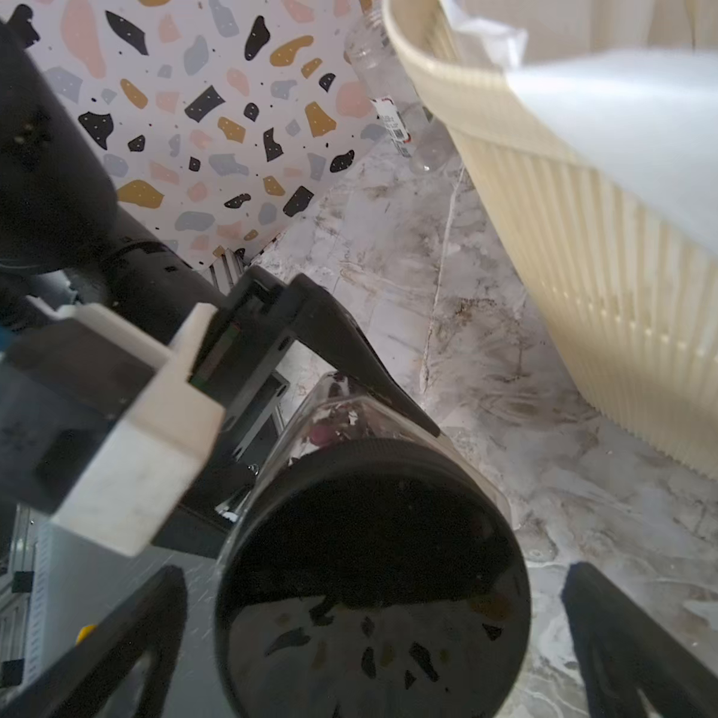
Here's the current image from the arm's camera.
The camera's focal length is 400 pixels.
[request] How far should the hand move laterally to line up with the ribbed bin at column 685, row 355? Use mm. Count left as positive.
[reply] -108
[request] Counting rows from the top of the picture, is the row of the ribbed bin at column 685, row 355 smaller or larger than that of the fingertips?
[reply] smaller
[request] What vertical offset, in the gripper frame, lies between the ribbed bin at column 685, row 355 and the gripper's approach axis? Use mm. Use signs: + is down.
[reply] -25
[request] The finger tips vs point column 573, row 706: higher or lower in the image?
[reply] higher
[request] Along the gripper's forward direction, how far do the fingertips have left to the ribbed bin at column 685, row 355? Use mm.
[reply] 66
